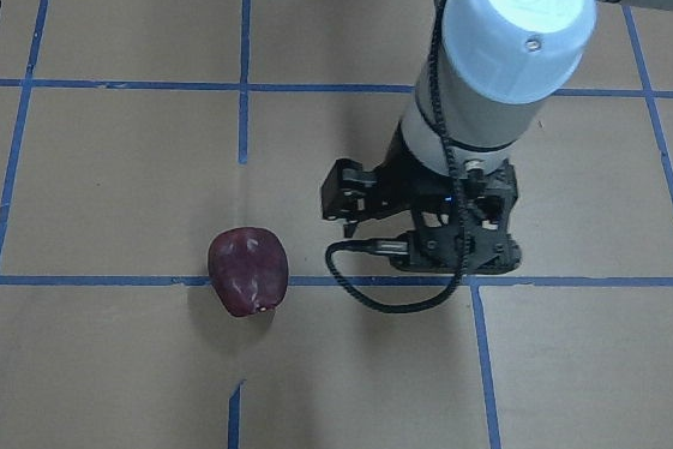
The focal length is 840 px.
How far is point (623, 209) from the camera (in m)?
0.916
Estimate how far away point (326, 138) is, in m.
0.943
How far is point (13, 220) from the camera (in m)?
0.874
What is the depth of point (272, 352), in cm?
81.9
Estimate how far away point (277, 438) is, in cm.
77.5
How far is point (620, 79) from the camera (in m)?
0.999
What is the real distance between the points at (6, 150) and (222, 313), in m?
0.306
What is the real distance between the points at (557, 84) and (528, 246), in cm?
47.2
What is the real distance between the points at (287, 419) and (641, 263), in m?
0.404
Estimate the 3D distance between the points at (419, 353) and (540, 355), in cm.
12.1
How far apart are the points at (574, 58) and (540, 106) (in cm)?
4.5
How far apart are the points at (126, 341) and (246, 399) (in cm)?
13.2
